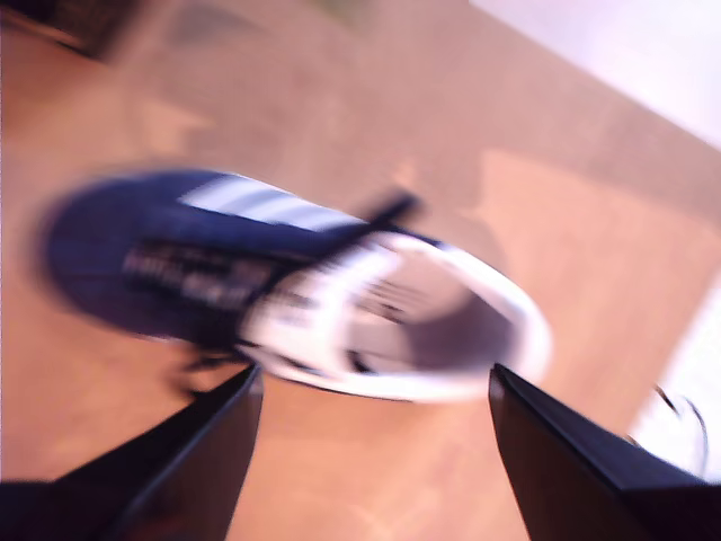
[INFO] the blue shoe near column 214, row 259 overall length: 0.272 m
[INFO] distance from camera to the blue shoe near column 214, row 259: 0.238 m
